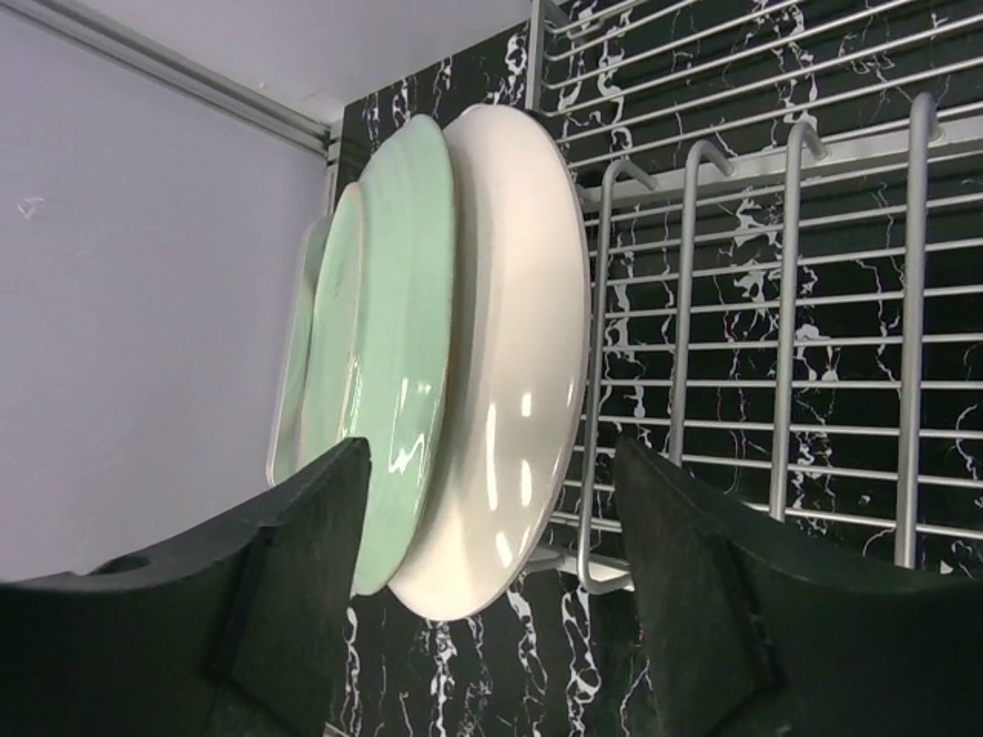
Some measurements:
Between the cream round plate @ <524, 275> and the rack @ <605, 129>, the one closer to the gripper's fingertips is the cream round plate.
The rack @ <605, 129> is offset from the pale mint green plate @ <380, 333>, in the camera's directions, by 0.12 m right, 0.19 m up and 0.30 m forward.
